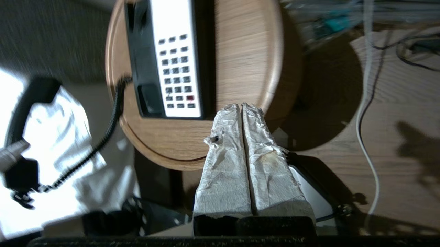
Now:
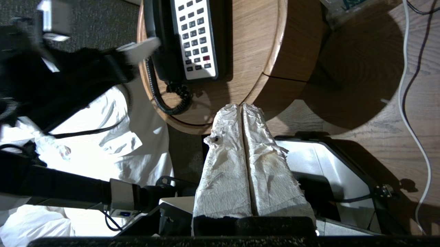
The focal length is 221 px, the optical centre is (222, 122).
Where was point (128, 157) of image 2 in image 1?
[89, 176]
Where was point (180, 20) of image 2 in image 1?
[160, 54]
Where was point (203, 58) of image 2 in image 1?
[187, 97]
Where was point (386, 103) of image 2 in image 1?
[345, 125]
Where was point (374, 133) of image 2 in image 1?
[334, 151]
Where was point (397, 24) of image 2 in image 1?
[357, 55]
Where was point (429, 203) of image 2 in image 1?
[376, 215]
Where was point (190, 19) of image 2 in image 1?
[172, 55]
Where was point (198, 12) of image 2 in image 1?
[181, 50]
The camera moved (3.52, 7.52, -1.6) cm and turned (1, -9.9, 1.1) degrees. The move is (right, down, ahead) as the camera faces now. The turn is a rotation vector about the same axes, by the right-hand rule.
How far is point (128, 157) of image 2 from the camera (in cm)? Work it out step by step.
In image 1: (89, 176)
Lens distortion: small
Corrected for the turn = (89, 176) rotated by (-1, 9.9, -1.1) degrees = (137, 178)
Disparity in y = 178 − 157 = 21 px
Pixels from centre = 178 − 122 = 56 px
Depth = (focal length × move down − pixels from centre × move ahead) ÷ disparity = (221 × 7.52 − 56 × (-1.6)) ÷ 21 = (1661.92 − (-89.6)) ÷ 21 = 1751.52 ÷ 21 = 83.4 cm
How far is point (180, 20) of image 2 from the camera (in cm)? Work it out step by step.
In image 1: (160, 54)
Lens distortion: small
Corrected for the turn = (160, 54) rotated by (-1, 9.9, -1.1) degrees = (199, 61)
Disparity in y = 61 − 20 = 41 px
Pixels from centre = 61 − 122 = -61 px
Depth = (focal length × move down − pixels from centre × move ahead) ÷ disparity = (221 × 7.52 − (-61) × (-1.6)) ÷ 41 = (1661.92 − 97.6) ÷ 41 = 1564.32 ÷ 41 = 38.2 cm
